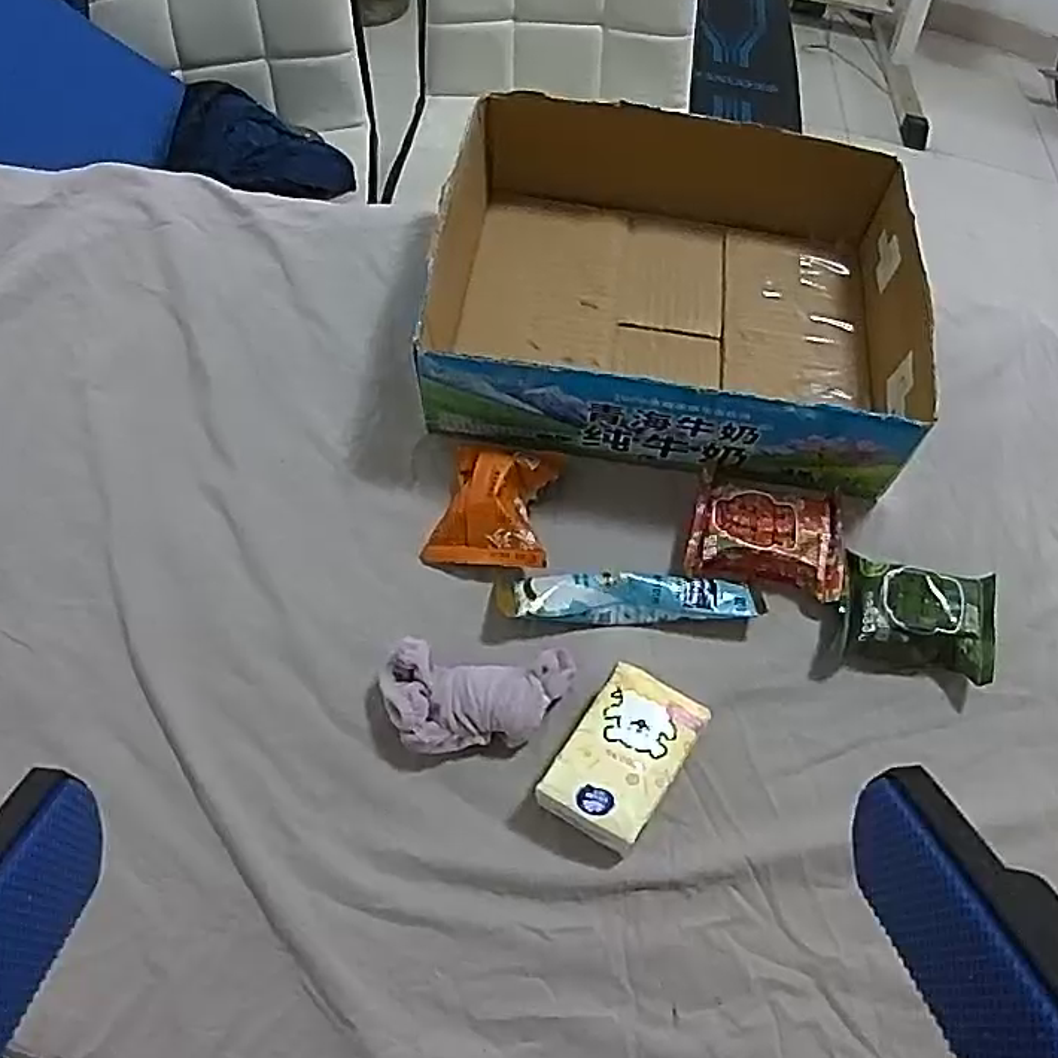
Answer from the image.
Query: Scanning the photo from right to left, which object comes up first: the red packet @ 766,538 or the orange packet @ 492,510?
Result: the red packet
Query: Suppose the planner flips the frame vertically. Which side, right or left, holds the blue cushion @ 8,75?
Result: left
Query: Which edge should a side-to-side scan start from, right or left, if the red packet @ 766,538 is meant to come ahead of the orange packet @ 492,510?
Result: right
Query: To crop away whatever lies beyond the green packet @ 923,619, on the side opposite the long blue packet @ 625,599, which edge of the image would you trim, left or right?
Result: right
